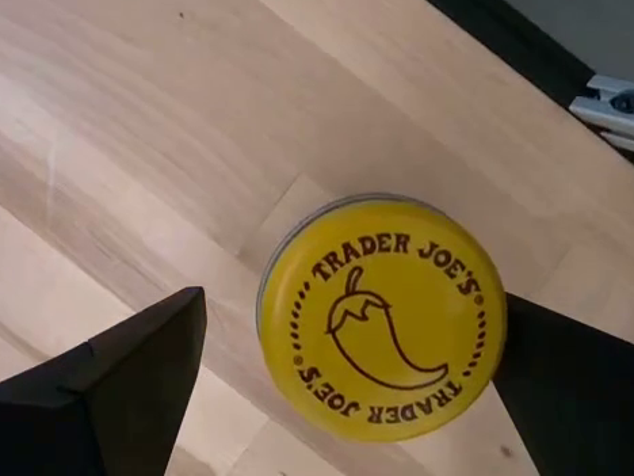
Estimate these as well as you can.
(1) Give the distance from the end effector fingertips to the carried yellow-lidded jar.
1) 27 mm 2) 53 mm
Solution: 1
